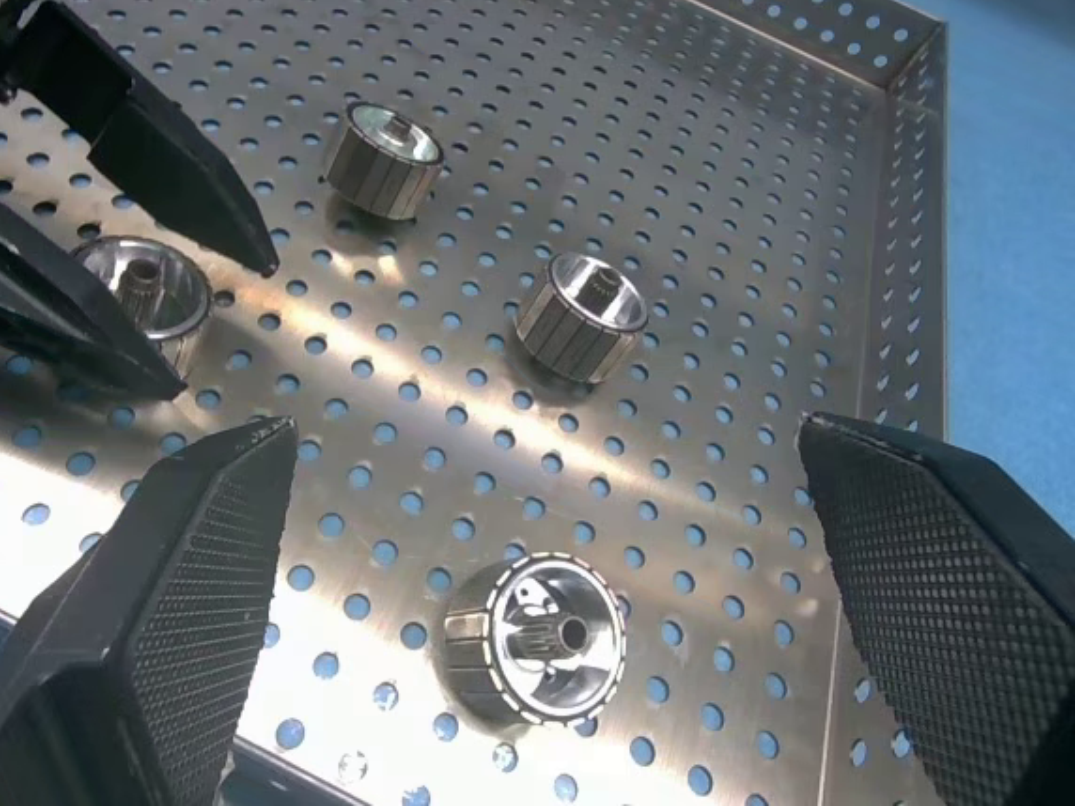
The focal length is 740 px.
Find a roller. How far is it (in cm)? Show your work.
Position in the image: (549, 639)
Endpoints: (442, 638), (624, 638)
Size in the image = 624 - 442 = 182 px
True size: about 4.3 cm
Distance from the camera = focal length * true size / size in the image = 740 * 4.3 / 182 = 17.5 cm
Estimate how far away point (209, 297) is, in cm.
19.8
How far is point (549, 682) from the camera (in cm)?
16.7
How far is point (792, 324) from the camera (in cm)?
28.0
